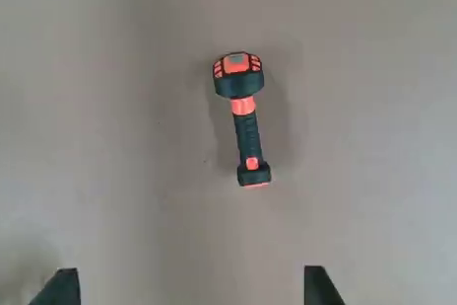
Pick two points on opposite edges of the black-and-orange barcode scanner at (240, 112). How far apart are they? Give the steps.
Real size ≈ 18.8 cm
Edge pixels: (236, 52), (246, 186)
Apparent size = √((246 - 236)² + (186 - 52)²) = 134 px
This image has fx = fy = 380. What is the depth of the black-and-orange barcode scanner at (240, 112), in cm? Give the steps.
Distance = focal length × real size / apparent size = 380 × 18.8 / 134 = 53.3 cm
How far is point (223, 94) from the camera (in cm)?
51.1
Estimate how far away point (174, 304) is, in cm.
62.0
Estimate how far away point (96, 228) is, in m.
0.619
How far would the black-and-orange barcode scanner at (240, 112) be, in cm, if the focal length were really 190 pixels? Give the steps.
Distance = focal length × real size / apparent size = 190 × 18.8 / 134 = 26.7 cm
